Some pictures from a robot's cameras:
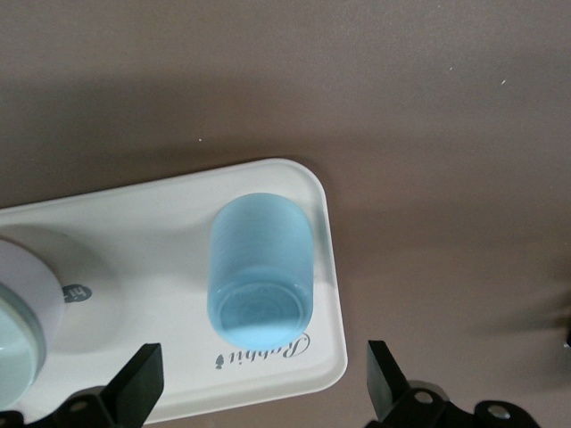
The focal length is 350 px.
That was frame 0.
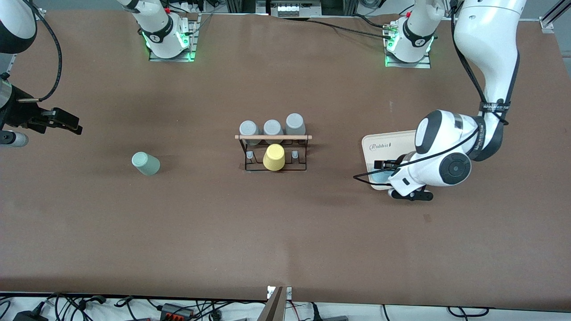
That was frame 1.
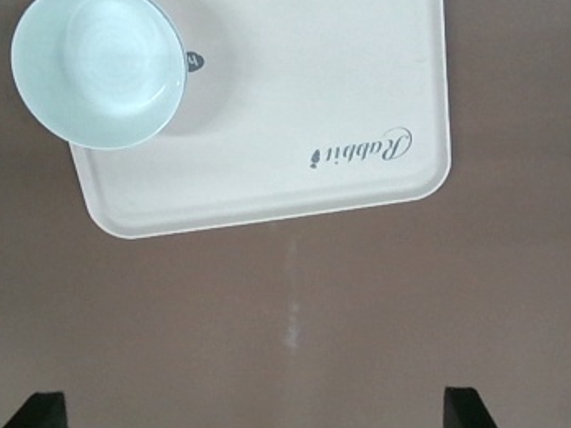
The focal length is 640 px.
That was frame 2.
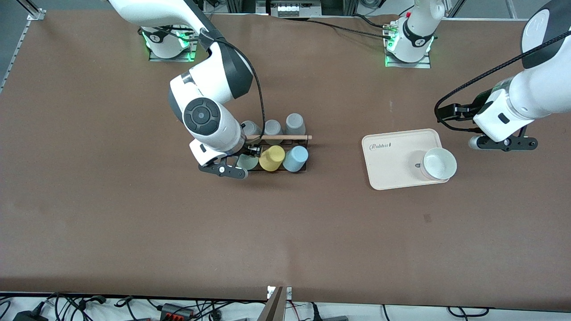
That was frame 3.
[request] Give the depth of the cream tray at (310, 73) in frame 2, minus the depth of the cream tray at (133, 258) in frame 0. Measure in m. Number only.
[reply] 0.251
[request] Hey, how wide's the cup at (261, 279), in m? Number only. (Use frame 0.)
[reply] 0.058
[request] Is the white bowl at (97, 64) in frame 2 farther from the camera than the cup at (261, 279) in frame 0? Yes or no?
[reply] yes
